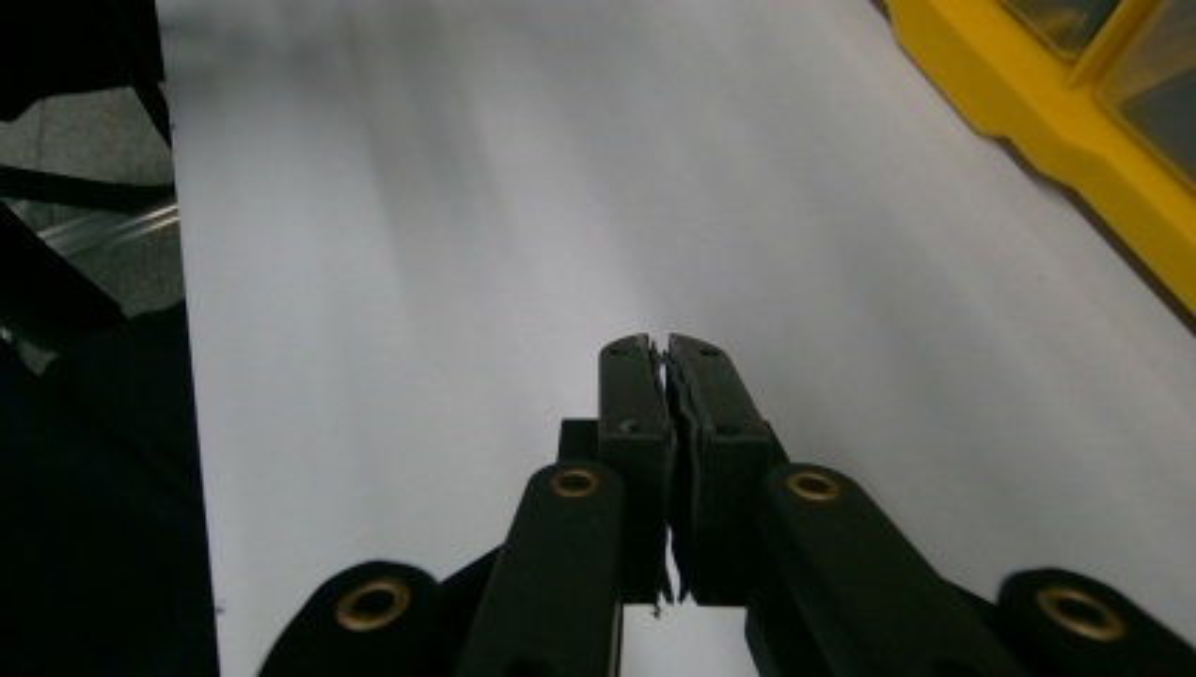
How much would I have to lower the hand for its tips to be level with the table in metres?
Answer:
0.067m
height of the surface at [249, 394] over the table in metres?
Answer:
0.000m
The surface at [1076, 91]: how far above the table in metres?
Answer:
0.025m
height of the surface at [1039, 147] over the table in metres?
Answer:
0.015m
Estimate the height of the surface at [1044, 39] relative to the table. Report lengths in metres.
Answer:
0.027m
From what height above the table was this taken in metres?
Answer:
0.173m
